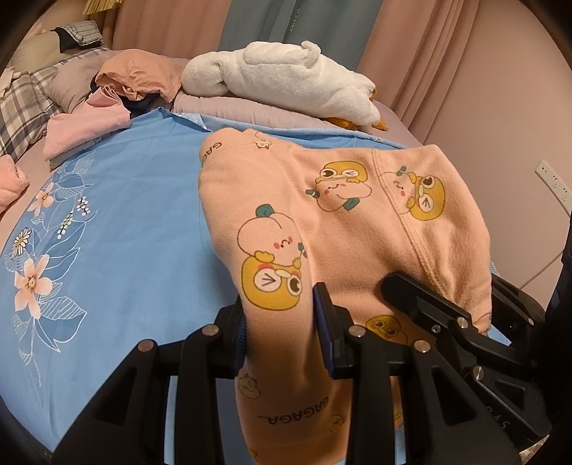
Prompt: Is it the small peach garment at 343,214 or the white plush goose at 286,78 that's farther from the camera? Answer in a sentence.
Response: Given the small peach garment at 343,214 and the white plush goose at 286,78, the farther one from the lens is the white plush goose.

Prompt: Would you say point 279,331 lies more than 60 millimeters from where the camera is? Answer yes or no.
Response: yes

Prompt: Can you estimate how far point 244,76 is from the white plush goose at 286,78? Use millimeters. Answer in a sentence.
Response: Point 244,76 lies at a distance from the white plush goose at 286,78 of about 109 millimeters.

Prompt: what is distance of the blue floral sheet at 107,232 to the camera
Use millimeters. Answer in a sentence.
Response: The distance between the camera and the blue floral sheet at 107,232 comes out to 237 millimeters.

Prompt: How much distance lies between point 197,115 and the small peach garment at 343,214, point to point? Use millimeters. Answer in a sentence.
Response: Measured in 3D, the distance from point 197,115 to the small peach garment at 343,214 is 516 millimeters.

